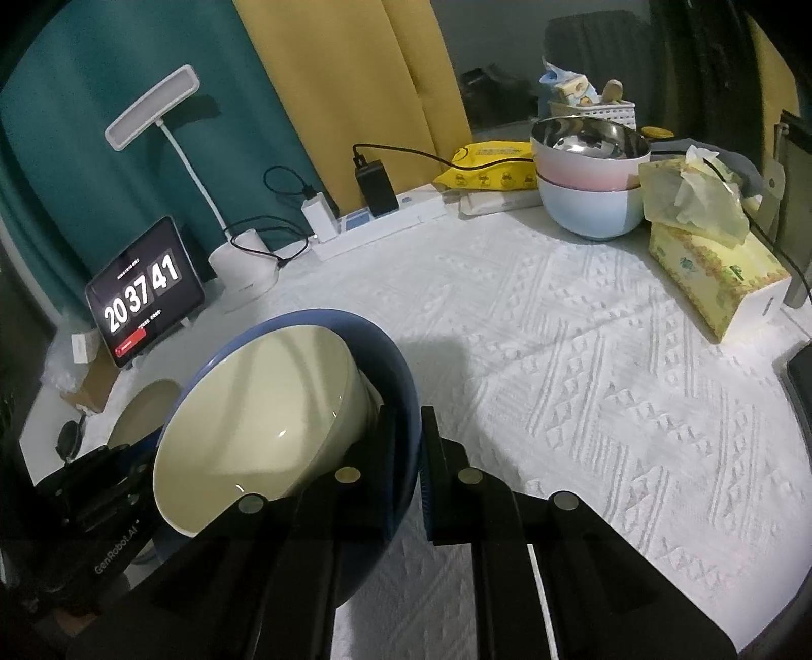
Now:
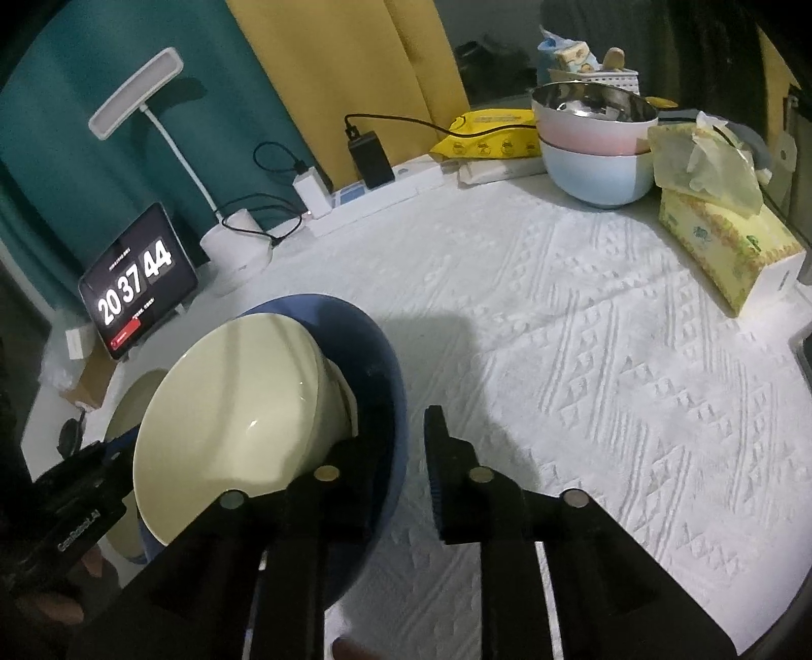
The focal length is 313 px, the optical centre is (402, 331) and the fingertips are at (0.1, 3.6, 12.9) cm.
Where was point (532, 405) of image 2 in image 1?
[520, 427]
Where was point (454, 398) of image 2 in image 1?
[448, 420]
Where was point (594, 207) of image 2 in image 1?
[586, 240]
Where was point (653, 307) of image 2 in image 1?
[638, 336]
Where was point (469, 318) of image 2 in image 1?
[464, 345]
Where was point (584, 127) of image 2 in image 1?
[578, 165]
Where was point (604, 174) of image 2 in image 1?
[596, 209]
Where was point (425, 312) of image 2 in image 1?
[423, 339]
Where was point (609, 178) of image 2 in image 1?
[601, 213]
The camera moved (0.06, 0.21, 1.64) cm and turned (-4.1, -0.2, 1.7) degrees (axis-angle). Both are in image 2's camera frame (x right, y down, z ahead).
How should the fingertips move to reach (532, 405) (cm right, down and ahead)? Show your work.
Match in image 1: (520, 427)
Lens distortion: small
Without the rotation = (520, 427) rotated by (4.1, 0.2, -1.7) degrees = (521, 400)
Shift in x = 521 - 532 = -11 px
Pixels from centre = 521 - 402 = 119 px
Depth = (focal length * move right - pixels from centre * move ahead) / shift = (313 * 0.06 - 119 * 1.64) / (-11) = (18.78 - 195.16) / (-11) = -176.38 / (-11) = 16.0 cm
Right of the camera ~ 7.3 cm
Down from the camera ~ 4.1 cm
Offset = (right, down, depth) - fingertips = (7.3, 4.1, 16.0) - (0.1, 3.6, 12.9) = (7.2, 0.5, 3.1) cm
Between the fingers? no
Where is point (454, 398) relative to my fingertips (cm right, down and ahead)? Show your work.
Match in image 1: (448, 420)
Lens distortion: small
Without the rotation = (448, 420) rotated by (4.1, 0.2, -1.7) degrees = (451, 395)
Shift in x = 451 - 454 = -3 px, too small to triangulate
Depth ~ 18.0 cm
Right of the camera = (x - centre x) * depth / focal length = (454 - 402) * 18.0 / 313 = 3.0 cm
Down from the camera = (y - centre y) * depth / focal length = (398 - 331) * 18.0 / 313 = 3.9 cm
Offset = (right, down, depth) - fingertips = (3.0, 3.9, 18.0) - (0.1, 3.6, 12.9) = (2.9, 0.3, 5.1) cm
Between the fingers? no
